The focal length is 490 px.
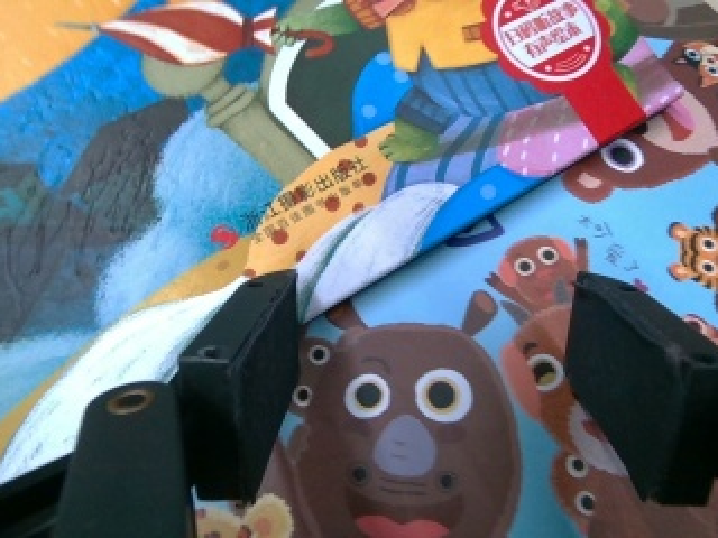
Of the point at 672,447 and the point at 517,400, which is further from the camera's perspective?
the point at 517,400

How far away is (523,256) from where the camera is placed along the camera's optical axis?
0.381ft

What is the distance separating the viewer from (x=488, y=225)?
12.1cm

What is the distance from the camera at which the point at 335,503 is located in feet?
0.310

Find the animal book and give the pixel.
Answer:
[631, 279]

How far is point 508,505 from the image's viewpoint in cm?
9.2

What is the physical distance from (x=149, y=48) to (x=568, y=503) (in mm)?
147

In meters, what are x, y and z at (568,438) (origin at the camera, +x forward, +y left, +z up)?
(0.097, -0.043, -0.035)

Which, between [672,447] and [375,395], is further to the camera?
[375,395]

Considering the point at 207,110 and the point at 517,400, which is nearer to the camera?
the point at 517,400

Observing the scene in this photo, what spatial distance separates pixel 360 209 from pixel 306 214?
0.012 m

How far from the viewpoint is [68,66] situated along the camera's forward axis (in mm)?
129

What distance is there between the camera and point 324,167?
0.112 meters

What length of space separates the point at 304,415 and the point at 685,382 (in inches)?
2.76

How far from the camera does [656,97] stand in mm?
131

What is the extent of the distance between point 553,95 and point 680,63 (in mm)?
48

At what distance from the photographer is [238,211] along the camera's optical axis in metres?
0.109

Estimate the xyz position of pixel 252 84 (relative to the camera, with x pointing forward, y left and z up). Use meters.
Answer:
(0.125, 0.027, 0.047)
